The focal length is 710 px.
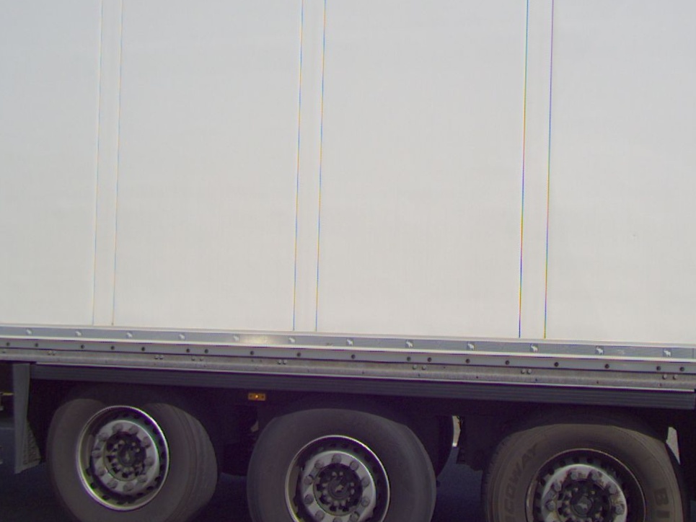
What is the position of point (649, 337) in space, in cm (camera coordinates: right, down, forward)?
(164, 40, 384)

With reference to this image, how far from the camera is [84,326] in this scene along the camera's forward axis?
4.15 m

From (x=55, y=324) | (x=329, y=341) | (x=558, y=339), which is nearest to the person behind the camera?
(x=558, y=339)

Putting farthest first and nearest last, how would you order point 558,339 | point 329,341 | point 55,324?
1. point 55,324
2. point 329,341
3. point 558,339

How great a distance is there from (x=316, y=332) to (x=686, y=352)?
6.12 feet

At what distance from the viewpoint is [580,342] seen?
3.54 m

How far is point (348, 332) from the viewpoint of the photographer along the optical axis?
3.80m

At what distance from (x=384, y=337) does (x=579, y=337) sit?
3.62 ft

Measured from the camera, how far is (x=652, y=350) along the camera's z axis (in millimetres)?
3462

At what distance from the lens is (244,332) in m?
3.91

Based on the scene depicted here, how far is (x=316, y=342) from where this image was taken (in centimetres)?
389

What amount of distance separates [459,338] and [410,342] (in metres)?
0.25

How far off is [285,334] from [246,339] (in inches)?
10.6

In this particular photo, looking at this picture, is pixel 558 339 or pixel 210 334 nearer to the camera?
pixel 558 339

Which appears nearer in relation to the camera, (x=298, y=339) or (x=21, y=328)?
(x=298, y=339)

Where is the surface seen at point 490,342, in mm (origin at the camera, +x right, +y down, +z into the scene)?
(733, 402, 3624)

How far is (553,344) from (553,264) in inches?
20.7

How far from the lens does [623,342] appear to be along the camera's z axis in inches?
139

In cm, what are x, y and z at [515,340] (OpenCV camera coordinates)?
(93, 43, 392)

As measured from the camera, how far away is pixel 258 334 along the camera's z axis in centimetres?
388

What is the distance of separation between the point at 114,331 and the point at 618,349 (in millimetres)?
2753

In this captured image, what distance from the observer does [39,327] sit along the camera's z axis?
13.8 ft
